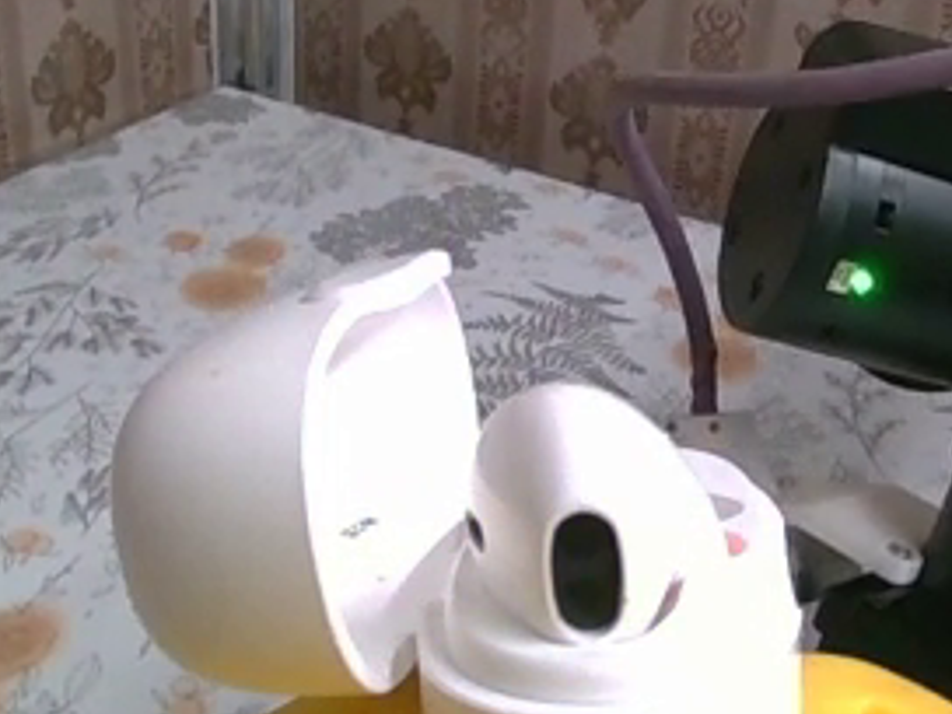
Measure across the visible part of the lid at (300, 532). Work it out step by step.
Real size ≈ 2.0 cm
Edge pixels: (284, 302), (312, 693)
Apparent size = sqrt((312 - 284)^2 + (693 - 302)^2) = 392 px
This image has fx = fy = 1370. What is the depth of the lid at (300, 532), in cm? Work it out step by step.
Depth = focal length * real size / apparent size = 1370 * 2.0 / 392 = 7.0 cm
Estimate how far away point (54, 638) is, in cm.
44.6
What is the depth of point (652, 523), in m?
0.069
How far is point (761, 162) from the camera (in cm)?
31.3
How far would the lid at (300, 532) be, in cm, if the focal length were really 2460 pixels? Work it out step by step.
Depth = focal length * real size / apparent size = 2460 * 2.0 / 392 = 12.6 cm
